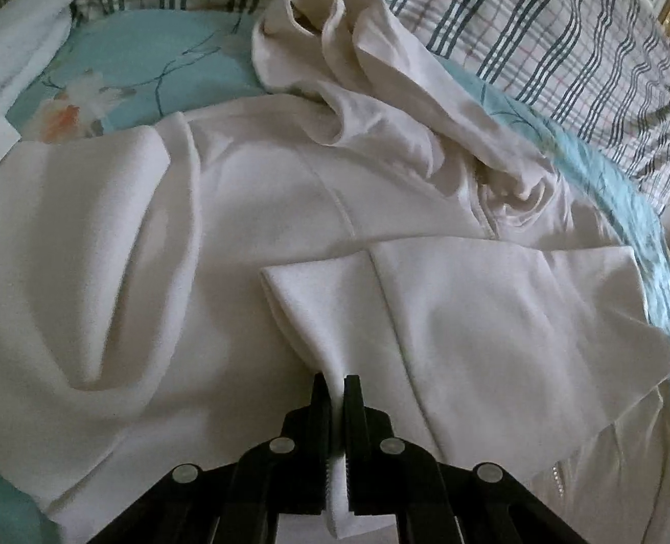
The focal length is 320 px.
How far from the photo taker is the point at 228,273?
13.8 cm

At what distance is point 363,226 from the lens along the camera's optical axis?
176 millimetres

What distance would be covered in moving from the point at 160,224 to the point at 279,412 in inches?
3.90

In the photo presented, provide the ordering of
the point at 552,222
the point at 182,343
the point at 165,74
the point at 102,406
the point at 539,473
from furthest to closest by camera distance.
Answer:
the point at 552,222
the point at 165,74
the point at 539,473
the point at 182,343
the point at 102,406

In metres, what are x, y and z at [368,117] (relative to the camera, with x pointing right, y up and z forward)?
(0.020, 0.094, 0.175)

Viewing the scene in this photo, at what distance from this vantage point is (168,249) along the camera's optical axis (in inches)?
4.89

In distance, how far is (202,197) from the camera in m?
0.14

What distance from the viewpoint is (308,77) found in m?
0.22

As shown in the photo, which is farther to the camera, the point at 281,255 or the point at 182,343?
the point at 281,255

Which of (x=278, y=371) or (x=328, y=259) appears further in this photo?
(x=328, y=259)

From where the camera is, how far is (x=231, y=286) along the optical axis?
0.14m

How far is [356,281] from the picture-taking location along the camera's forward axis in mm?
156

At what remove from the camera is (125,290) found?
0.11 metres

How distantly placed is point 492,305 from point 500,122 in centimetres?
25.2

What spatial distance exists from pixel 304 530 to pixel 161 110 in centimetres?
25.3

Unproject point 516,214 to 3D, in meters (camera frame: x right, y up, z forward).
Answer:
(0.154, 0.052, 0.234)

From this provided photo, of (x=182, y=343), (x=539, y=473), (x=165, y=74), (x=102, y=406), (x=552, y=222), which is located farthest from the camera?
(x=552, y=222)

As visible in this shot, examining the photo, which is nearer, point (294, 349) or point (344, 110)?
point (294, 349)

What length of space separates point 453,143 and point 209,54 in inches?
8.48

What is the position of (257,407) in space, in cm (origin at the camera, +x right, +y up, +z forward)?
(-3.2, -5.5, 11.7)

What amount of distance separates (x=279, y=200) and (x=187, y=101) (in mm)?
111

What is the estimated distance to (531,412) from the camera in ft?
0.49

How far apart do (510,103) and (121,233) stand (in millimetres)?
426
